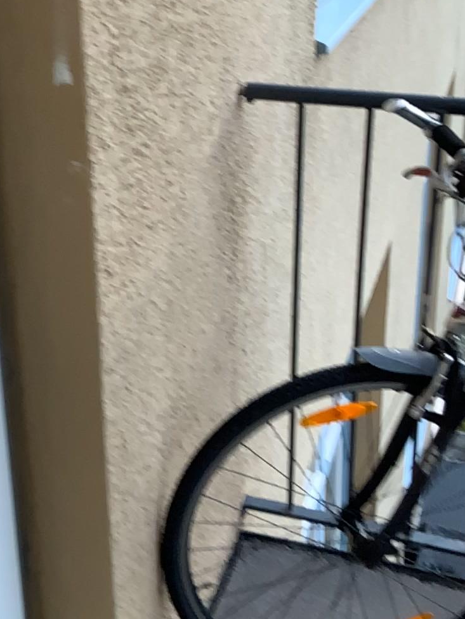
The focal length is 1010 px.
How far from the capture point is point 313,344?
3.18 meters

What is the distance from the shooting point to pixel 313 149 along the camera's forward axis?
320cm

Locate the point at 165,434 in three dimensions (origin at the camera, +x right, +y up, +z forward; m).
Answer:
(-0.12, -0.22, 1.85)

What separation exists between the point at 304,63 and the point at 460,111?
2.64ft

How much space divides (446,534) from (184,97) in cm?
110

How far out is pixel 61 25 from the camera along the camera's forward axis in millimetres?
1213

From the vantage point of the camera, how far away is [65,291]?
139 cm

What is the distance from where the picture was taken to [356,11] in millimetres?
3428

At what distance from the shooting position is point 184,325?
185cm

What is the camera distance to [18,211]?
1.34 metres

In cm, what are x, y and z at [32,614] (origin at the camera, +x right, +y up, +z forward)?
(-32, -49, 169)

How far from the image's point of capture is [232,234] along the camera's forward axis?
2.04 meters

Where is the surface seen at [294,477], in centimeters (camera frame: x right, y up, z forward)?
(17, -47, 298)

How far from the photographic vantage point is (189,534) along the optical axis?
201 centimetres
